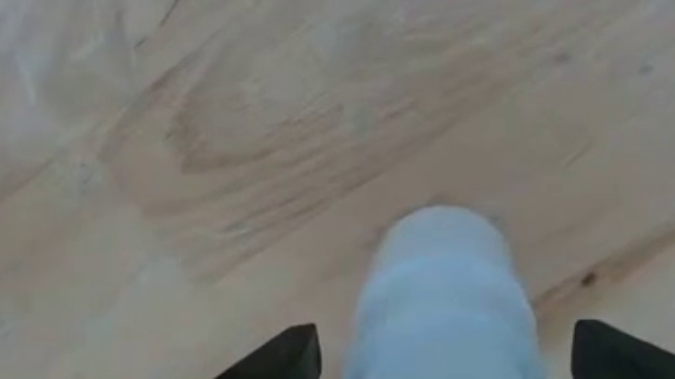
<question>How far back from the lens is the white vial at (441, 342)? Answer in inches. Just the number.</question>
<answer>3.6</answer>
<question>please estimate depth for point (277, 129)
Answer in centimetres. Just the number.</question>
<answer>15.4</answer>
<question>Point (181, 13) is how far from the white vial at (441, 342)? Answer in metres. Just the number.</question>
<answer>0.104</answer>
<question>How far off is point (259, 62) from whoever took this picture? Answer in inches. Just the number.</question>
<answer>5.9</answer>
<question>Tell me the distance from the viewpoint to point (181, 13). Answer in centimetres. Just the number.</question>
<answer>15.2</answer>
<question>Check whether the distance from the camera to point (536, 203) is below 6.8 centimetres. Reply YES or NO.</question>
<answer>NO</answer>
